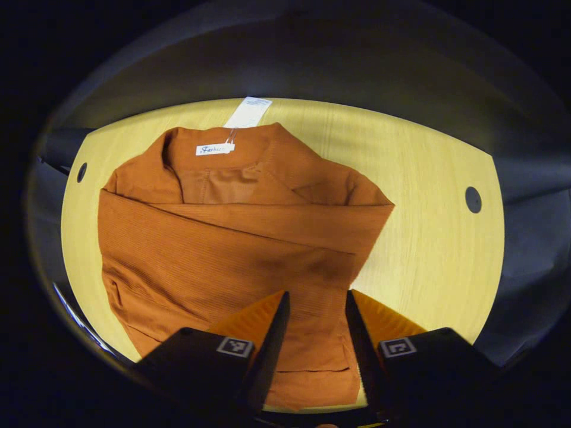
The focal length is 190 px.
<question>Quick check: how far is the table at [430, 249] from pixel [420, 301]? No need to be exact.</question>
<answer>Best guess: 9 cm.</answer>
